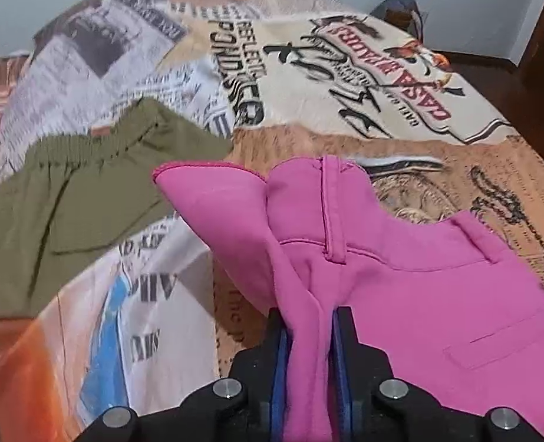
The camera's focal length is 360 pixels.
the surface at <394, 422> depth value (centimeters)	7
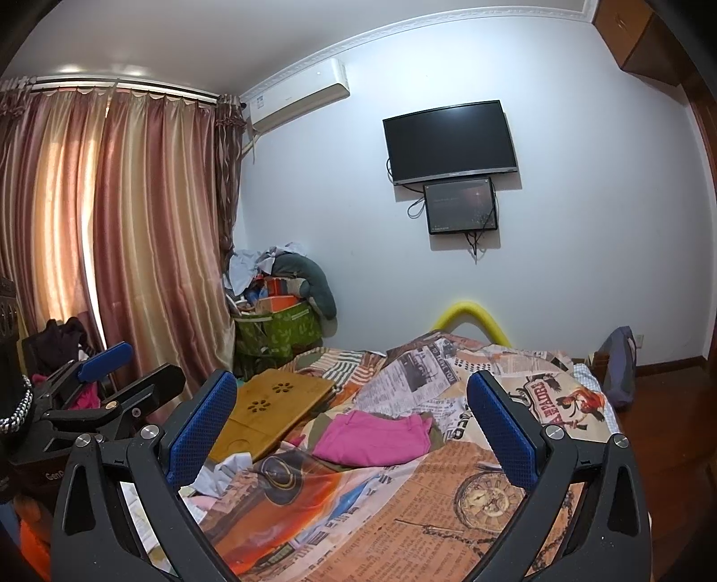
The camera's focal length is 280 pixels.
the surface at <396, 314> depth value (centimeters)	176
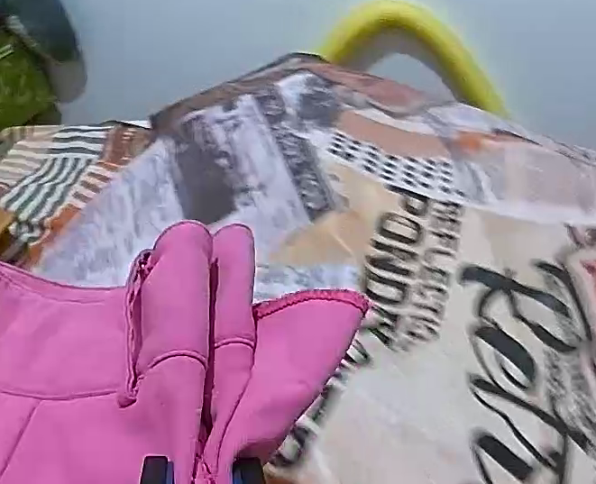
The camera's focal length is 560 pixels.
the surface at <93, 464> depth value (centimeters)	13
